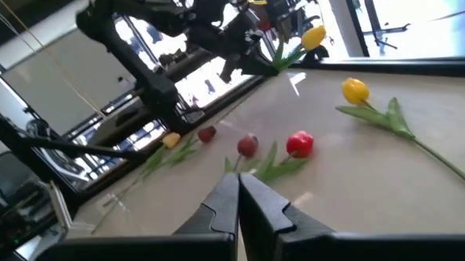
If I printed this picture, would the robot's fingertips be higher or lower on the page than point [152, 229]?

Higher

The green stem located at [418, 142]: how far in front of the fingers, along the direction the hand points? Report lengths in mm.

166mm

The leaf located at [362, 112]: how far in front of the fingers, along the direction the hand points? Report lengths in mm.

256mm

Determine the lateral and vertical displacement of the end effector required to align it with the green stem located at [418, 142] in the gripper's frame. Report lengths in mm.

Right 213mm; down 46mm

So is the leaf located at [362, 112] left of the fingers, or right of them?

Right

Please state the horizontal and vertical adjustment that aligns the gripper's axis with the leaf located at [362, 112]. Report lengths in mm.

Right 195mm; down 35mm

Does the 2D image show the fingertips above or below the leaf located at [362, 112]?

Below

